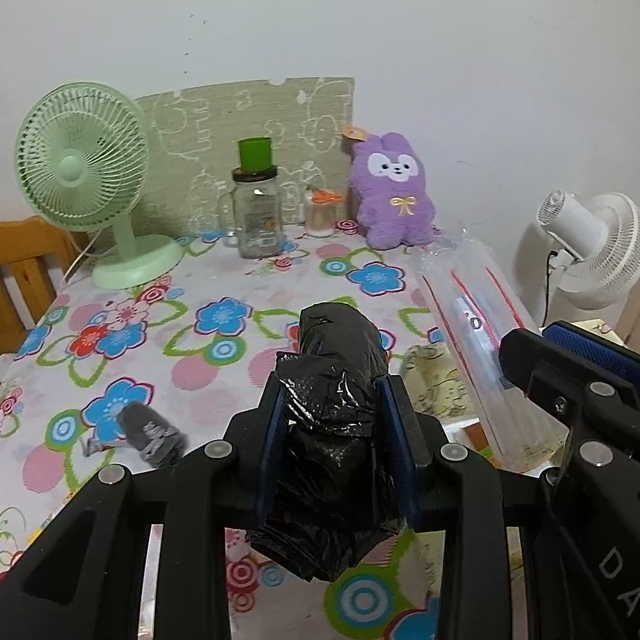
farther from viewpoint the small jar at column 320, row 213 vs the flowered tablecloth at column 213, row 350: The small jar
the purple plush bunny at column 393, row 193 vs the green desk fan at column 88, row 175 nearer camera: The green desk fan
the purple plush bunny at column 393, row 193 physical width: 11.8 centimeters
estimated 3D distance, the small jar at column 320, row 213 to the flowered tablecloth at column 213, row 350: 32.3 centimeters
